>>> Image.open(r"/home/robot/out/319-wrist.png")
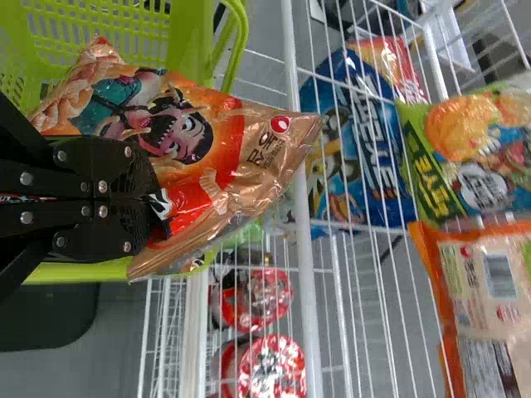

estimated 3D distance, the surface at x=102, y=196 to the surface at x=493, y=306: 11 in.
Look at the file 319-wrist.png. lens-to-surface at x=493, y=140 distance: 12 in.
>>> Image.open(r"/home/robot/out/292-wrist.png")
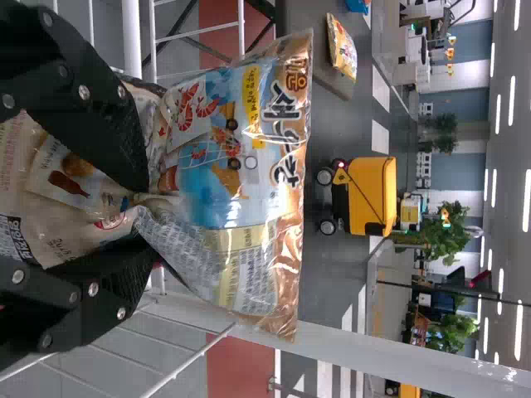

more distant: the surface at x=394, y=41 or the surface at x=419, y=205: The surface at x=419, y=205.
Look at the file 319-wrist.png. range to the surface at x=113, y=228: 6 in.
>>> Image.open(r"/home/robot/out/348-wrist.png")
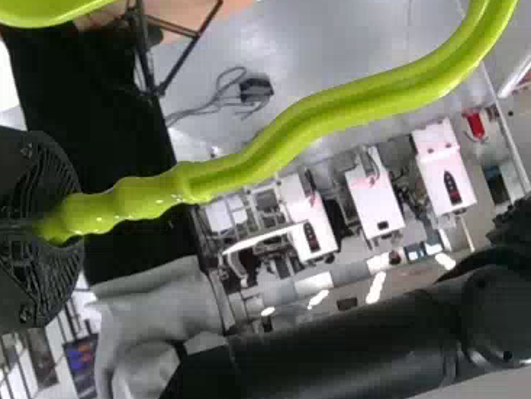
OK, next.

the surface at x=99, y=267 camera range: 57 in.
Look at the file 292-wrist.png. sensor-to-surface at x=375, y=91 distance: 220 in.
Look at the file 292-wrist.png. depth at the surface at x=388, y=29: 219 in.
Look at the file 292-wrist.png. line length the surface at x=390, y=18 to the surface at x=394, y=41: 16 in.
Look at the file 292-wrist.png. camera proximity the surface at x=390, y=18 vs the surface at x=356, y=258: The surface at x=356, y=258.
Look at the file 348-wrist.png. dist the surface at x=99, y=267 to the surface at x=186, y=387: 43 in.
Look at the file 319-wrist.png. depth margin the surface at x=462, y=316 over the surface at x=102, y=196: 6 in.
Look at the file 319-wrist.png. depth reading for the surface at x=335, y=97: 18 in.
